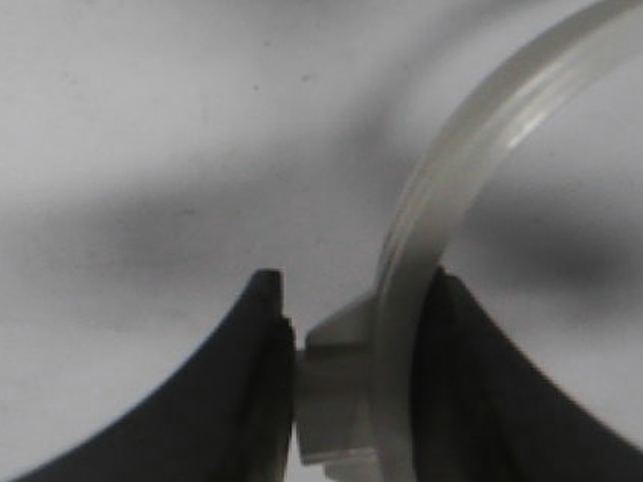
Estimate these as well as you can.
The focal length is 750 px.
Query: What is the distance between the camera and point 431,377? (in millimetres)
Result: 111 millimetres
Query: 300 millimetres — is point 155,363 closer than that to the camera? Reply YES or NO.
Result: YES
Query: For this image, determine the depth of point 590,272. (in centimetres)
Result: 16.6 centimetres
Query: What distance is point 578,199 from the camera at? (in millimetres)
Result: 161 millimetres
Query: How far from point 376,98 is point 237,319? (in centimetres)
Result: 6.6 centimetres
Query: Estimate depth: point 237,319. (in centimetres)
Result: 10.6 centimetres
